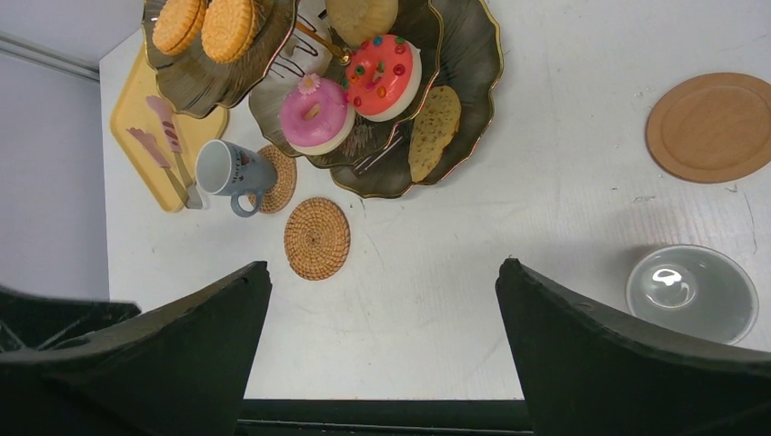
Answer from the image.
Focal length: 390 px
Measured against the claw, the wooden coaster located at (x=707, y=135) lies right.
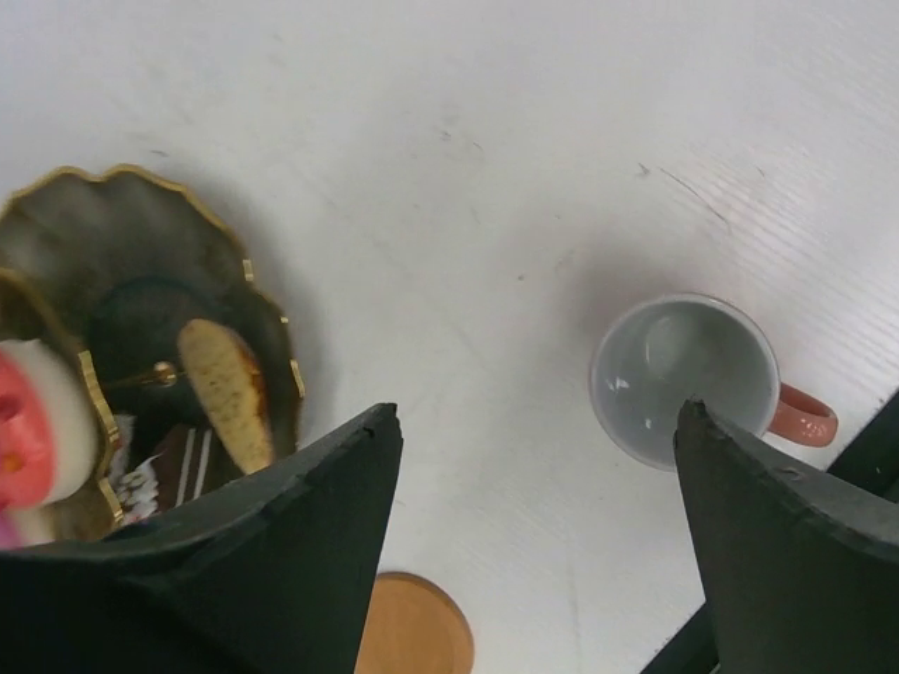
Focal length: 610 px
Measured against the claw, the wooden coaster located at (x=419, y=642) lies left.
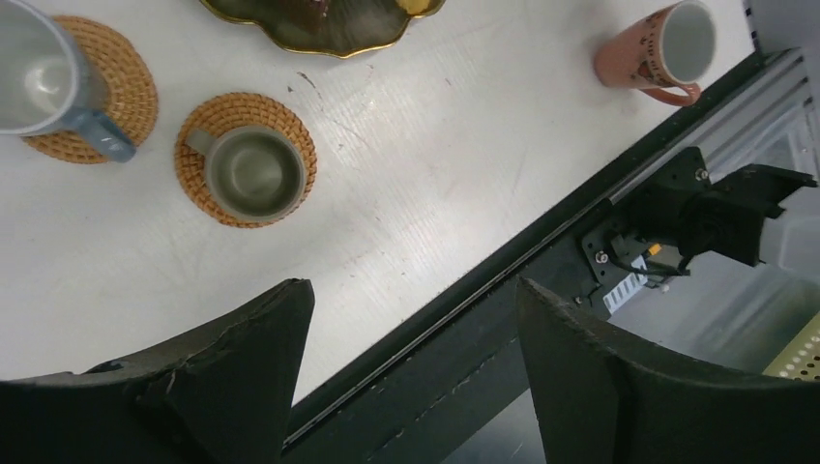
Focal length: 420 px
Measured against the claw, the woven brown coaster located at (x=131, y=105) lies left.
